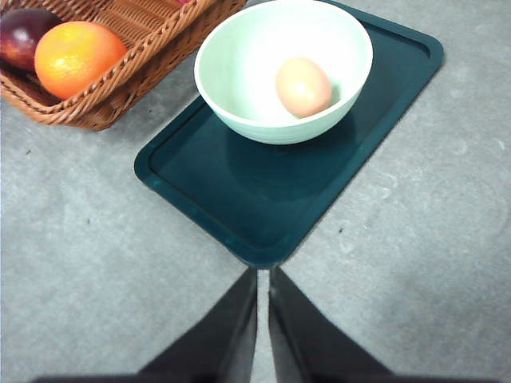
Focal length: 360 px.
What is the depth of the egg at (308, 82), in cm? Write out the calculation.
Physical span ≈ 4.2 cm
Edges: (278, 98), (325, 74)
Apparent span = √((325 − 278)² + (98 − 74)²) = 53 px
Distance from the camera = focal length × physical span ÷ apparent span = 360 × 4.2 ÷ 53 = 28.5 cm
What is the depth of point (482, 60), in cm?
32.4
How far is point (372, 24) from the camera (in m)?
0.35
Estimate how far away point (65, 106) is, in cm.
28.6
